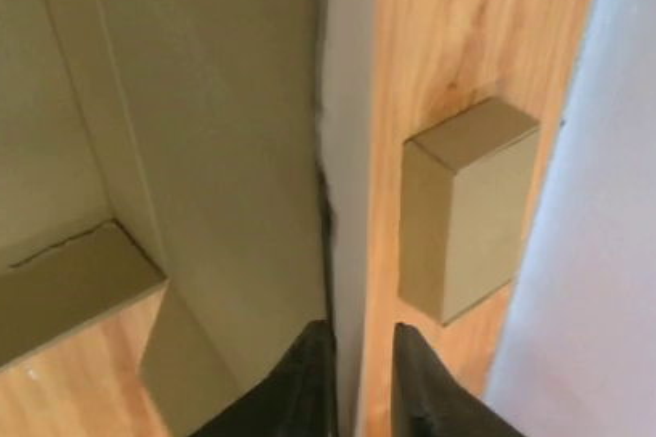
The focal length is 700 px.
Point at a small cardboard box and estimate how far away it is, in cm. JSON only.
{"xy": [470, 158], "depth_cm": 51.3}
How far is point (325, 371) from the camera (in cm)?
12.5
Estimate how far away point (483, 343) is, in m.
0.84
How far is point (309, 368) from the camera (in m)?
0.11
